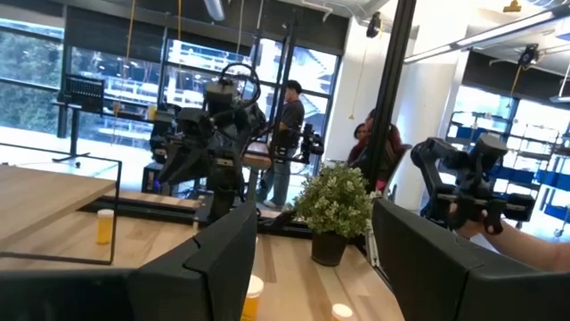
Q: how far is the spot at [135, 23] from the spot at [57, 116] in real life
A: Somewhere around 5.0 feet.
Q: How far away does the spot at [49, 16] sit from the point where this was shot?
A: 11.4 feet.
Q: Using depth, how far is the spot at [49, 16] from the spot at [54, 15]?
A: 0.2 feet or so.
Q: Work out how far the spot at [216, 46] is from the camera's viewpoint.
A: Roughly 12.3 feet from the viewpoint.
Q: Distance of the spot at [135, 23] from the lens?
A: Around 11.7 feet.
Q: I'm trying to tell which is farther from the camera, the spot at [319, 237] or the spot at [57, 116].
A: It's the spot at [57, 116].
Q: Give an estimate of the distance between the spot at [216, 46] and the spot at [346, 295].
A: Somewhere around 12.5 feet.
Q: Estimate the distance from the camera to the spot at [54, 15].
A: 11.4 feet.
